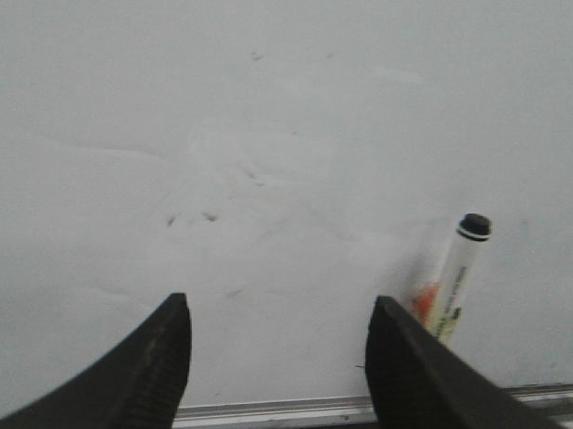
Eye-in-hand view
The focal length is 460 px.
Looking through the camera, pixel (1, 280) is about 8 inches away.
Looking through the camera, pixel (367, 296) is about 10 inches away.
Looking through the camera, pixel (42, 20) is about 6 inches away.
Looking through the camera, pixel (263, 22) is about 7 inches away.
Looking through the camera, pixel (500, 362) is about 12 inches away.
